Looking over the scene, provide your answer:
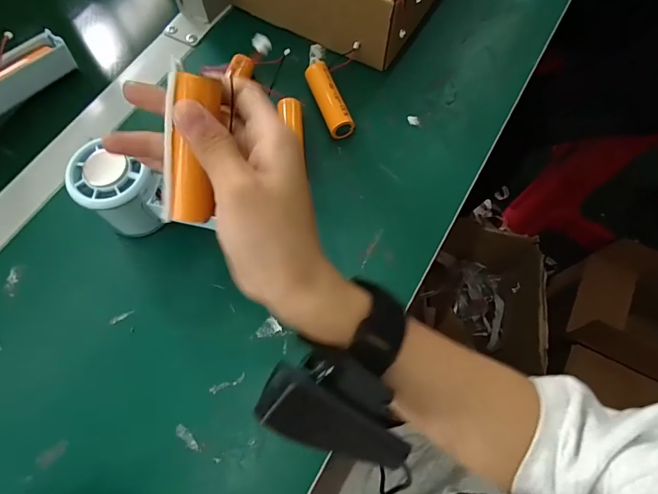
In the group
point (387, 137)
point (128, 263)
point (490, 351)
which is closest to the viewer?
point (128, 263)

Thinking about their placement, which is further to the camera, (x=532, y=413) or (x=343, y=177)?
(x=343, y=177)

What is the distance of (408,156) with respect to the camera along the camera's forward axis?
0.355 meters

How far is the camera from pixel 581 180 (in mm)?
900

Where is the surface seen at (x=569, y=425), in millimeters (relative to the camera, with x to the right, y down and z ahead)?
(137, 101, 230)

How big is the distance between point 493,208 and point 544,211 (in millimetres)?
140

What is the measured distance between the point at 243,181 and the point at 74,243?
22.9 centimetres

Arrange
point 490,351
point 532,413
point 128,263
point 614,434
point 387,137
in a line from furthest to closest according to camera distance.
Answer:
point 490,351 → point 387,137 → point 128,263 → point 532,413 → point 614,434

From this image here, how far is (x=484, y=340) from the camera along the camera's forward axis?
0.815 m

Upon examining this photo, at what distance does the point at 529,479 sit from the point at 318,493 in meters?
0.274

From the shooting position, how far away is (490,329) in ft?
2.634

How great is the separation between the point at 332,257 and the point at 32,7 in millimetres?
614

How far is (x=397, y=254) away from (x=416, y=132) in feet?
0.397

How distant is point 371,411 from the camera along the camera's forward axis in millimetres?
186

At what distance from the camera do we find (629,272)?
2.849ft

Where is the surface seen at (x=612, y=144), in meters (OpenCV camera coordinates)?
(0.578, -0.209, 0.825)

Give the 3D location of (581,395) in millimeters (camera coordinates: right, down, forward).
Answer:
(154, 90, 247)

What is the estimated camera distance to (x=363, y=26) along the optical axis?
1.175ft

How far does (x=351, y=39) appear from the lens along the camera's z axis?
0.373m

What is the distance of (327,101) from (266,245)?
0.221 meters

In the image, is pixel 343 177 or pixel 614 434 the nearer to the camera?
pixel 614 434

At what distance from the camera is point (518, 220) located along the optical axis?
1079mm

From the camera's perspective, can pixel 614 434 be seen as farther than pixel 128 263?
No
